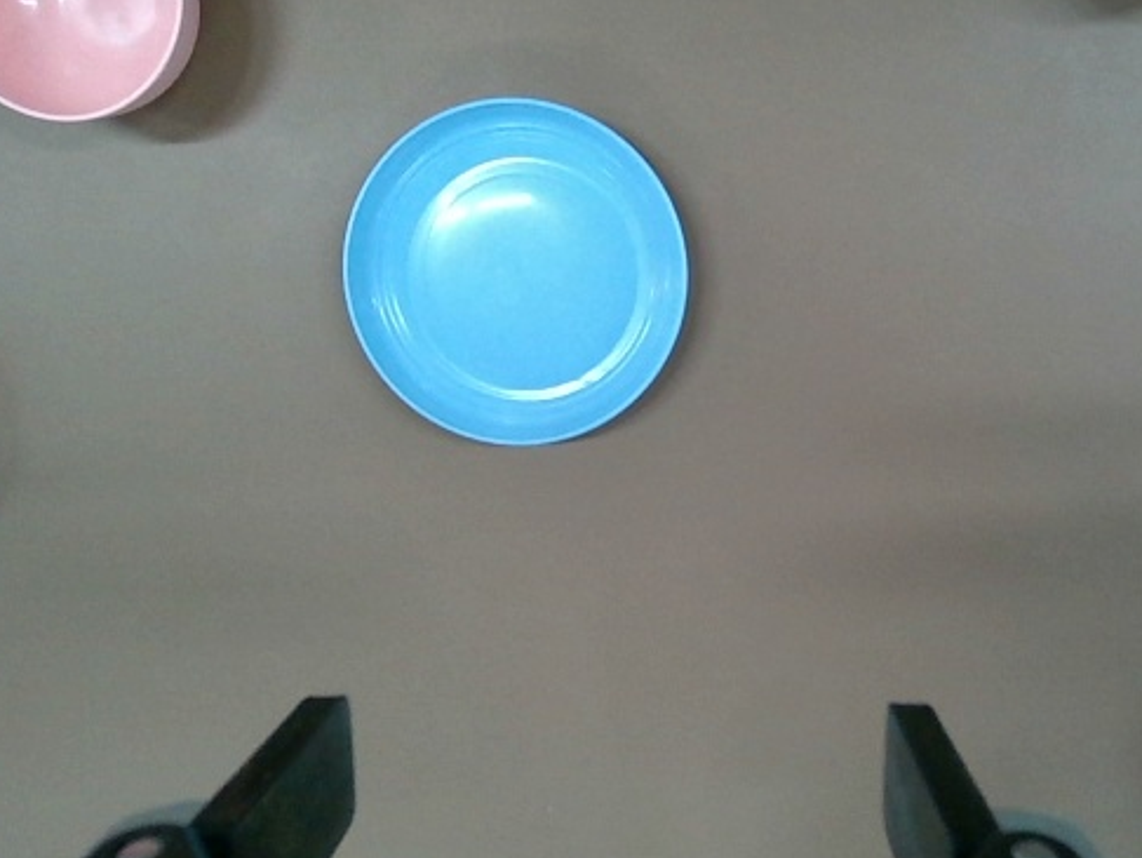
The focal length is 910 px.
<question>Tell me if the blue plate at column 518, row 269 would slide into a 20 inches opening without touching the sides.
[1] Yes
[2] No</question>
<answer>1</answer>
